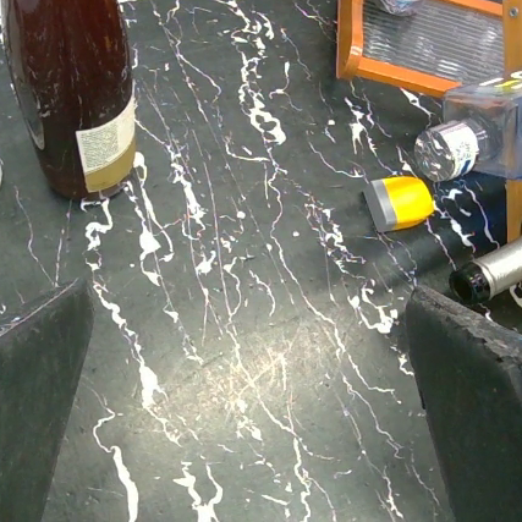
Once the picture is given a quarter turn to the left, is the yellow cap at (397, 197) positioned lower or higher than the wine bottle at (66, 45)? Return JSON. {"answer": "higher"}
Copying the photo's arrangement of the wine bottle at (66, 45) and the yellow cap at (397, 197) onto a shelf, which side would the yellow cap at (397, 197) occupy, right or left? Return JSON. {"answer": "right"}
